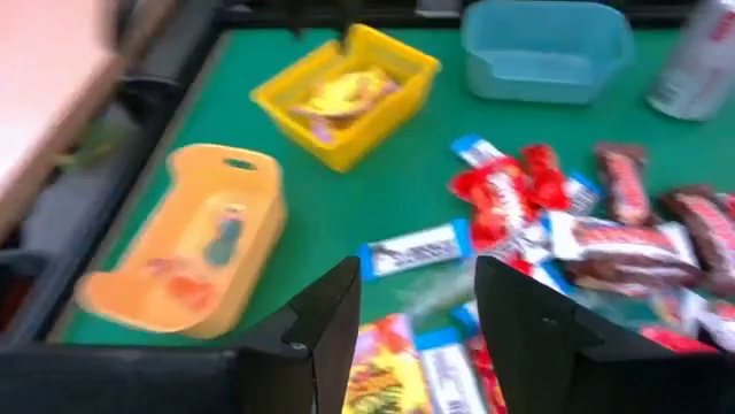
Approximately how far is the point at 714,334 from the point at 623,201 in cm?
11.0

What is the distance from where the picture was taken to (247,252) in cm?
28.0

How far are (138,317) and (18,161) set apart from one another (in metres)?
0.257

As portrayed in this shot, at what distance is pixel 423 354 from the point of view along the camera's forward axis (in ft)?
0.880

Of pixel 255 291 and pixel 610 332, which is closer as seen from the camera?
pixel 610 332

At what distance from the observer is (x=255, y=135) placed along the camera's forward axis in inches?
16.37

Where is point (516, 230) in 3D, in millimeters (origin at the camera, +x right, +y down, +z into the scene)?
(121, 17, 310)

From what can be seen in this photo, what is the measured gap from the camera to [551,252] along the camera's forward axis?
29.7 cm

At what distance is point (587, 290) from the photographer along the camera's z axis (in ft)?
0.929

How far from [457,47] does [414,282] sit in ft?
1.047

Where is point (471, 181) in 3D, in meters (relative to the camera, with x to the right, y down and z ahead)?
(0.088, -0.026, 0.326)

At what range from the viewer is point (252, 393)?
0.129 feet

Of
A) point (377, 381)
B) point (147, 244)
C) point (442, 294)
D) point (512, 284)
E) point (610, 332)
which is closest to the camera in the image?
point (610, 332)

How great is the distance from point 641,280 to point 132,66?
0.617 metres

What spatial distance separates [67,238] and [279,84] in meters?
0.251

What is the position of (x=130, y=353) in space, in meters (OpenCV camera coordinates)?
(-0.023, 0.014, 0.036)

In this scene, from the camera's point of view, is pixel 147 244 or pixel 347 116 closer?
pixel 147 244

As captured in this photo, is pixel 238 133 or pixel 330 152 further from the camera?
pixel 238 133

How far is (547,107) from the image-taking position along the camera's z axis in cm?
39.9

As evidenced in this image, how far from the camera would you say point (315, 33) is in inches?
20.09

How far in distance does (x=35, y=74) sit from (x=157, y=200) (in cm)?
29.1

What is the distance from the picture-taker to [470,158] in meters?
0.362

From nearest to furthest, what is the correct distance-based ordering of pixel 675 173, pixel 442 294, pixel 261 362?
pixel 261 362 < pixel 442 294 < pixel 675 173
